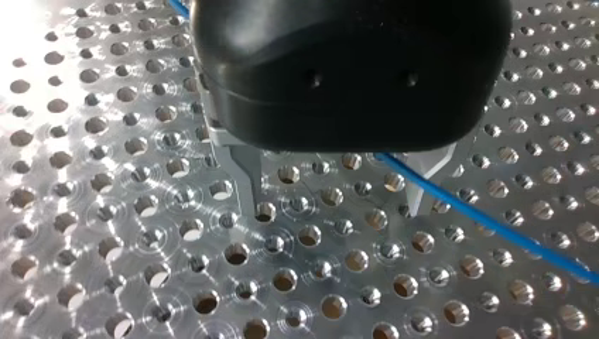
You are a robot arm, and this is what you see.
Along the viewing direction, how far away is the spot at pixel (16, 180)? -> About 16.5 cm
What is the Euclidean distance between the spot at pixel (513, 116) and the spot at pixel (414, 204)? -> About 8.1 cm
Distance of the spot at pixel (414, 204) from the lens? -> About 16.7 cm
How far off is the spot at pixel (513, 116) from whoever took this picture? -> About 20.7 cm
